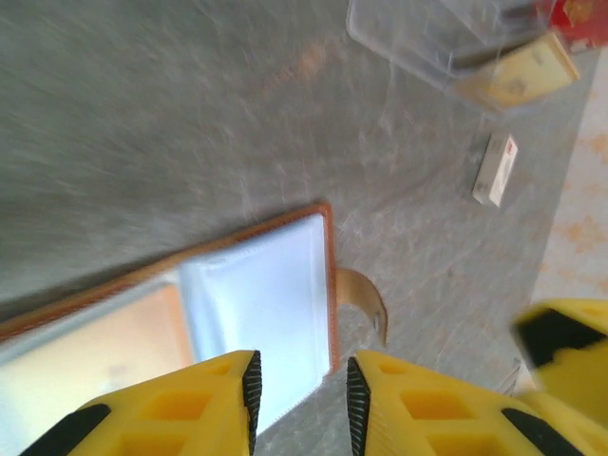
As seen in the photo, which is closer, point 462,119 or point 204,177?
point 204,177

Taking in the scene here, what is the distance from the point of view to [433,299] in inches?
12.50

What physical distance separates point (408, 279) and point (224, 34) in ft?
0.685

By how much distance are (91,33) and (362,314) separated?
0.203 meters

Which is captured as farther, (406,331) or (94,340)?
(406,331)

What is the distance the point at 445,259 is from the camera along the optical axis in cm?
31.3

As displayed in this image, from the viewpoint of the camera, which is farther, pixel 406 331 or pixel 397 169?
pixel 406 331

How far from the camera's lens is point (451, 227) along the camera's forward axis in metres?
0.307

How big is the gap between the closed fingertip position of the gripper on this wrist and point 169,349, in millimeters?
64

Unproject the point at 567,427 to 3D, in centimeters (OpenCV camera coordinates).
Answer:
(5.0, 3.7, 6.9)

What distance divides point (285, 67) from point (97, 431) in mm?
139

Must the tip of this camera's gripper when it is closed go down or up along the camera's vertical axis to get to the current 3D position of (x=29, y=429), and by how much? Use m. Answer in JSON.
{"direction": "down", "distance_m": 0.024}

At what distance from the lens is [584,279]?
0.571 meters

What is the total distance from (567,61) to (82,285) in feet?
0.938

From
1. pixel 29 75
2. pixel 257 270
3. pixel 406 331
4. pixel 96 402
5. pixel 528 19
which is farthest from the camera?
pixel 406 331

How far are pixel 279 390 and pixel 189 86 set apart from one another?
15.0 centimetres

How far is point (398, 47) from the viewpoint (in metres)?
0.199

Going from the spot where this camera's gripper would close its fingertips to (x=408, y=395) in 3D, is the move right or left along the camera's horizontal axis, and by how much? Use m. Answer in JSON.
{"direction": "right", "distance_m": 0.019}

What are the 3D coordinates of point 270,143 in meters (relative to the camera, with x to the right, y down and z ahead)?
(-0.012, -0.036, 0.156)

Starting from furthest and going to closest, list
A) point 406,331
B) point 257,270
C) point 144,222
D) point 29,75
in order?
point 406,331 → point 257,270 → point 144,222 → point 29,75

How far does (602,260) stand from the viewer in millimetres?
555

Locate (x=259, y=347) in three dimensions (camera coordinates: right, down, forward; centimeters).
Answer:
(-1.8, 5.4, 17.2)

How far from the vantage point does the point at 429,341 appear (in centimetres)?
33.4

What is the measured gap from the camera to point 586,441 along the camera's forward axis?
7.0cm

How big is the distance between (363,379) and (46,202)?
0.099 m

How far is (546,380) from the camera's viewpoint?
110mm

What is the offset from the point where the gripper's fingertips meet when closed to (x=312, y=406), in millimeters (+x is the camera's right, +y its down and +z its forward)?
(7, 74, 134)
